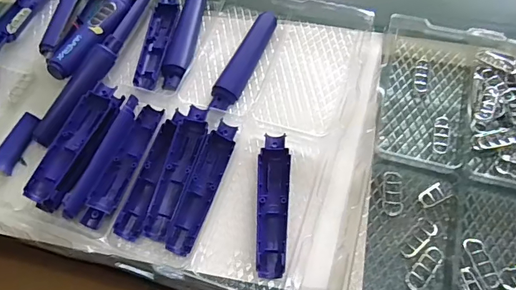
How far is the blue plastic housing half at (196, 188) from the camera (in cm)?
50.0
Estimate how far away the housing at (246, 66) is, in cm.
58.5
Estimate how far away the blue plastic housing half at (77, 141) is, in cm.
52.3
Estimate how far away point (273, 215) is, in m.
0.479
